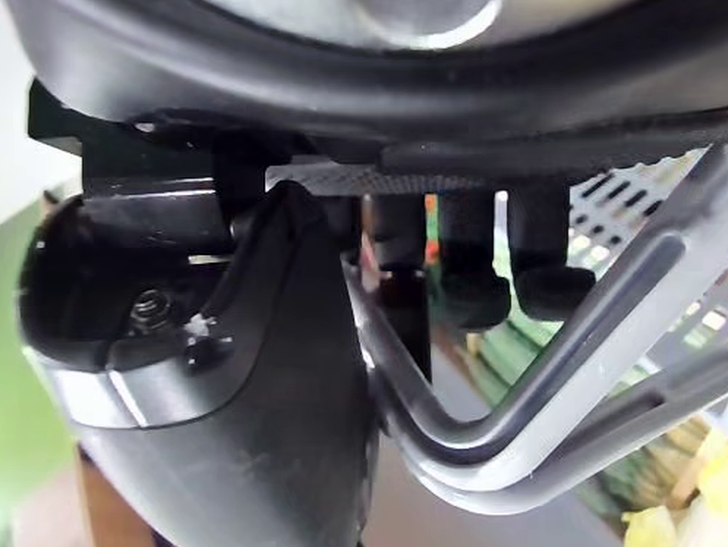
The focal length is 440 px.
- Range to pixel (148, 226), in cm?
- 6.2cm
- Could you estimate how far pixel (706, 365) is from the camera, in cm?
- 11.9cm
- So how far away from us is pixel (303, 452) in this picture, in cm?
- 7.1cm
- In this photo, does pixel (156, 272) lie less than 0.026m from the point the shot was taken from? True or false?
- False
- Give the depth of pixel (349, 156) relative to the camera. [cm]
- 6.2cm
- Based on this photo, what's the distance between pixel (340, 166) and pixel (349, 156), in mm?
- 24mm
